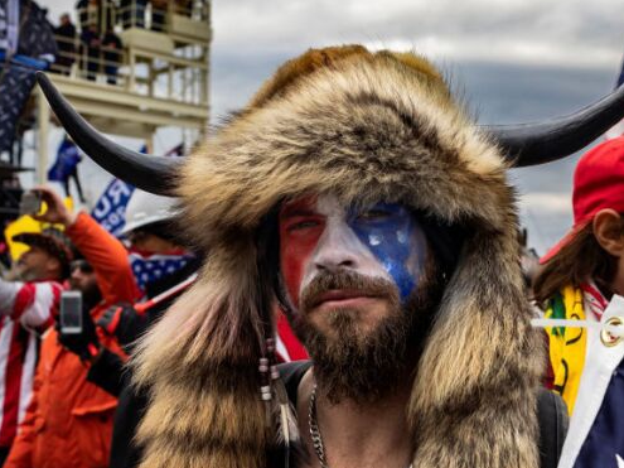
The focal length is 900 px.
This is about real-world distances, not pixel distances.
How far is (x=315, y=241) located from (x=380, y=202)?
16cm

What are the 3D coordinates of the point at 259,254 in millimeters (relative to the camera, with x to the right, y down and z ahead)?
(-122, 48, 2110)

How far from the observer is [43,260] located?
19.0ft

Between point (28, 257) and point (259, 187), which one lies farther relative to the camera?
point (28, 257)

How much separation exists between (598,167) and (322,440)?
1.12 m

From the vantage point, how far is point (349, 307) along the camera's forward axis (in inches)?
71.4

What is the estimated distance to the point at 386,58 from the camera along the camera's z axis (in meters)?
1.98

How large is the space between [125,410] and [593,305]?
2036mm

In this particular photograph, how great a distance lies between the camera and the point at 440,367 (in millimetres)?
1768

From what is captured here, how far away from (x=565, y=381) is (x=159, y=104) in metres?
19.2

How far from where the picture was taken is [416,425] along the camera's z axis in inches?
72.4

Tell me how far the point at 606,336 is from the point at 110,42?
68.2 feet

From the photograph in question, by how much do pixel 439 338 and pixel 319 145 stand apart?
0.47 m

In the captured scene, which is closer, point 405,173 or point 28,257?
point 405,173

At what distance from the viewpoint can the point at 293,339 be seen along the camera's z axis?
3.80 m

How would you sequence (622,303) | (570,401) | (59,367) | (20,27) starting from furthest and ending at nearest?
(20,27), (59,367), (570,401), (622,303)

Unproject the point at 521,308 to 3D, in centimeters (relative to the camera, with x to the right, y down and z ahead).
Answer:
(44, 15, 183)

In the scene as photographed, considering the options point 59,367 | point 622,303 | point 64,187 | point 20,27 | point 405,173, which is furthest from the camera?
point 64,187

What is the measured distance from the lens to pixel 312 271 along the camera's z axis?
1.85 metres

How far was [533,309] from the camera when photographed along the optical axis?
6.21 feet

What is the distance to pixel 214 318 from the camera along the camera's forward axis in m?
2.05

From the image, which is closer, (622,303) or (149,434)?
(622,303)

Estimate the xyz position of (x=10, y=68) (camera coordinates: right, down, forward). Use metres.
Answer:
(-2.89, -1.59, 9.01)
